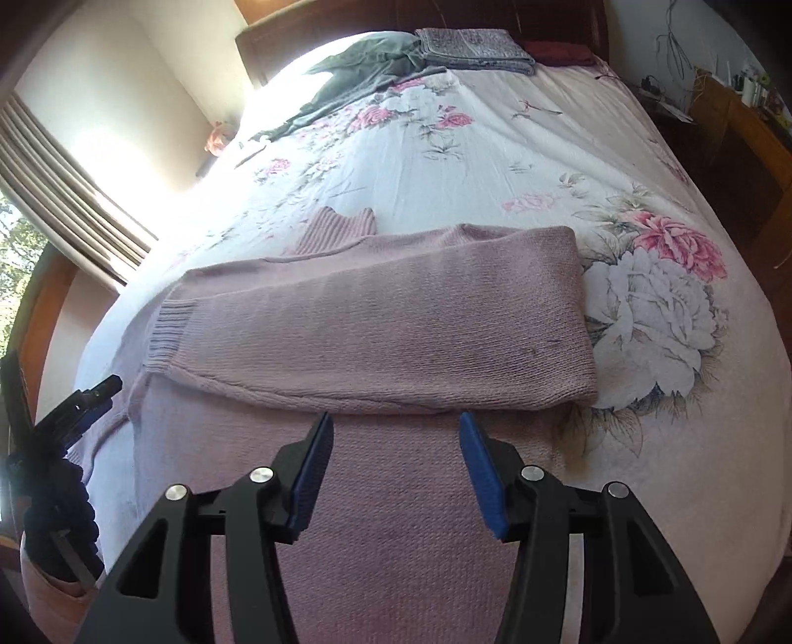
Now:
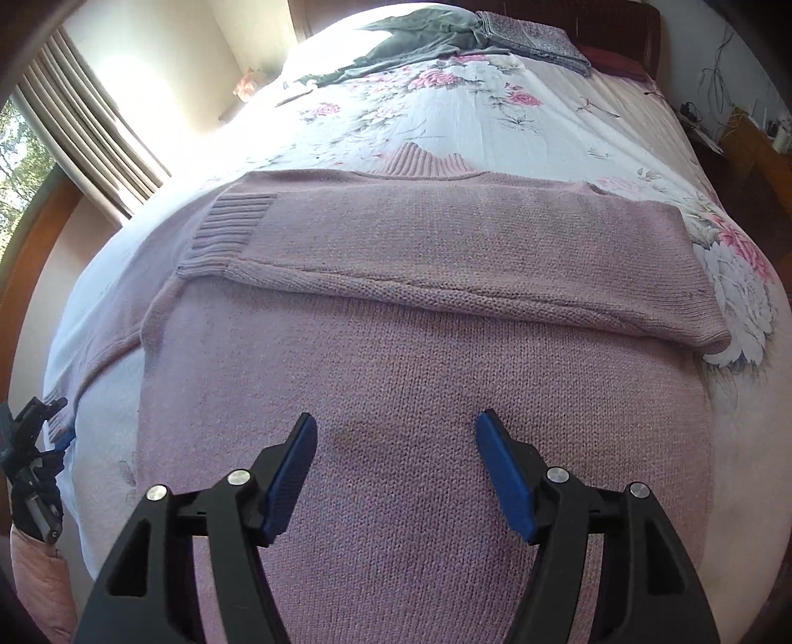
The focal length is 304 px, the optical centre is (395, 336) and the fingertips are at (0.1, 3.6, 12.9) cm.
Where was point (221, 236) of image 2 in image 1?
[164, 342]
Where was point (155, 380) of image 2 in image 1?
[140, 464]
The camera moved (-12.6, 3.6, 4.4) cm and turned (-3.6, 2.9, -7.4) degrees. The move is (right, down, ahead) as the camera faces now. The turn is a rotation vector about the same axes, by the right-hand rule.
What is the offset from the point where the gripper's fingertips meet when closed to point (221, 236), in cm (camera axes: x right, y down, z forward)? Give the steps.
Match in image 1: (164, 342)
Lens distortion: too large to triangulate
Depth ≈ 20.4 cm
Right of the camera ≈ -13.9 cm
Down from the camera ≈ -8.0 cm
From the fingertips = (right, down, depth) − fingertips = (-13.9, -8.0, 20.4) − (0.1, 3.6, 12.9) = (-14.0, -11.6, 7.5) cm
Would closing now pinch that exact spot? no
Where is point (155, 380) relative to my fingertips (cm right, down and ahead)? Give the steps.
Match in image 1: (140, 464)
Lens distortion: too large to triangulate
Depth ≈ 18.6 cm
Right of the camera ≈ -19.4 cm
Down from the camera ≈ 3.5 cm
From the fingertips = (right, down, depth) − fingertips = (-19.4, 3.5, 18.6) − (0.1, 3.6, 12.9) = (-19.5, -0.1, 5.7) cm
Would closing now pinch that exact spot? no
